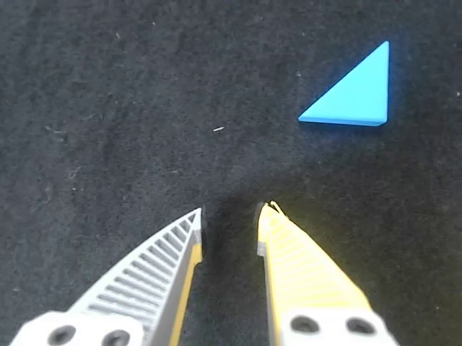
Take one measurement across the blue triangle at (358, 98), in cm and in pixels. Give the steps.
Real size ≈ 2.4 cm
Endpoints: (341, 78), (381, 124)
Size in pixels = sqrt((381 - 341)^2 + (124 - 78)^2) = 61 px
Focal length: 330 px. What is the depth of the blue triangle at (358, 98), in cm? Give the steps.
Depth = focal length * real size / size in pixels = 330 * 2.4 / 61 = 13.0 cm
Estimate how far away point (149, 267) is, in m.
0.09
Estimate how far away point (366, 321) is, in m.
0.07
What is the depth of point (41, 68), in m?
0.13
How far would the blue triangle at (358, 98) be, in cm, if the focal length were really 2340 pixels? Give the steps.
Depth = focal length * real size / size in pixels = 2340 * 2.4 / 61 = 92.1 cm
